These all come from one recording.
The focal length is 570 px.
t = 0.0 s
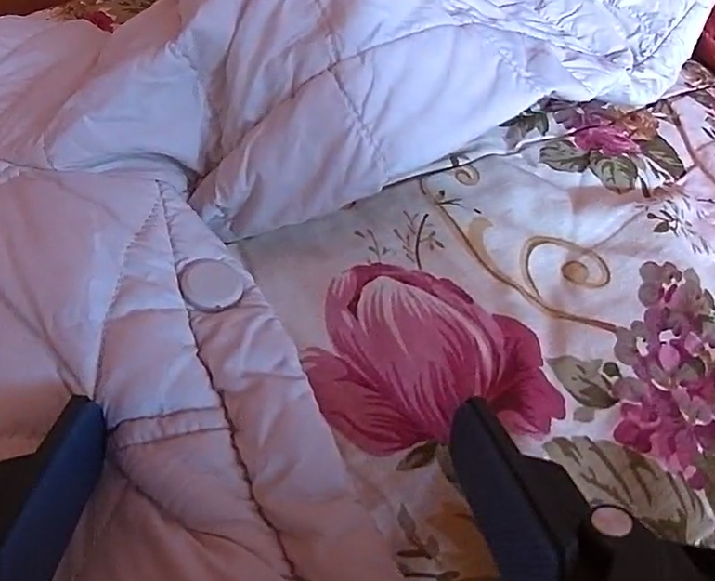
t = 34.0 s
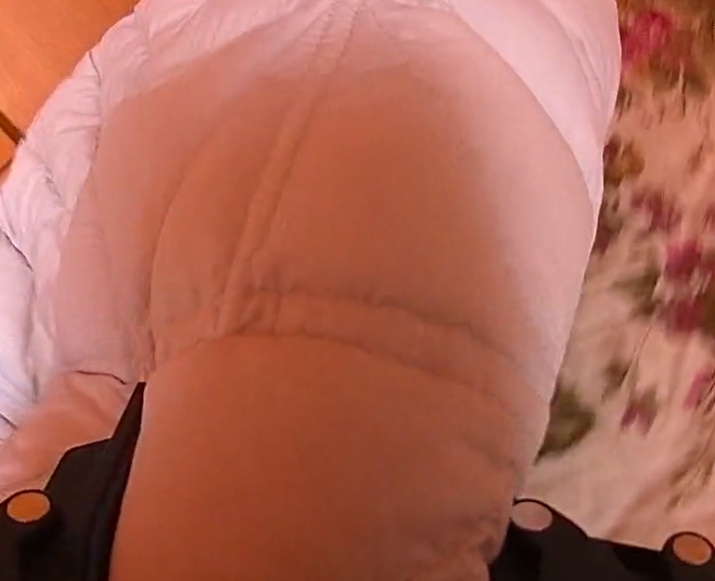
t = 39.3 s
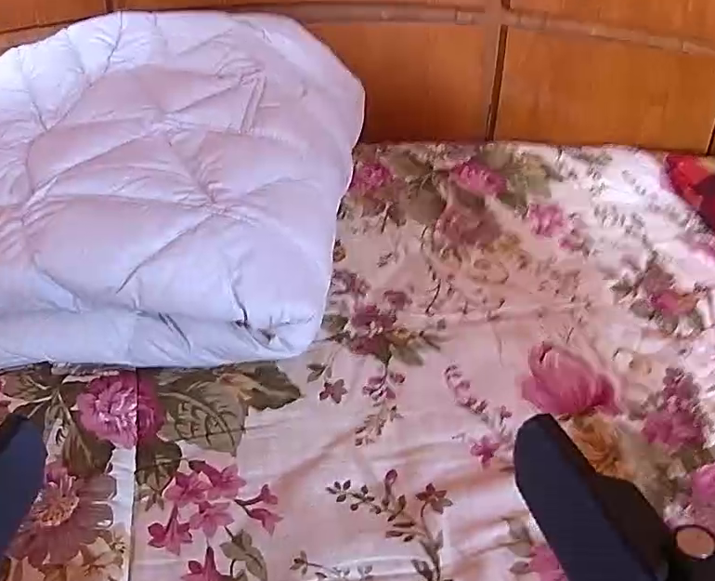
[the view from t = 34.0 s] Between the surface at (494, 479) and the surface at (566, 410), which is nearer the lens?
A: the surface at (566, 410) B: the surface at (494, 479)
B

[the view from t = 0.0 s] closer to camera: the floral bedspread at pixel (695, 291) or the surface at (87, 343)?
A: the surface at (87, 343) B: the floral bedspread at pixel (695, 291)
A

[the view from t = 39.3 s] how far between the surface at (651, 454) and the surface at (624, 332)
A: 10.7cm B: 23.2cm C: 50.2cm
A

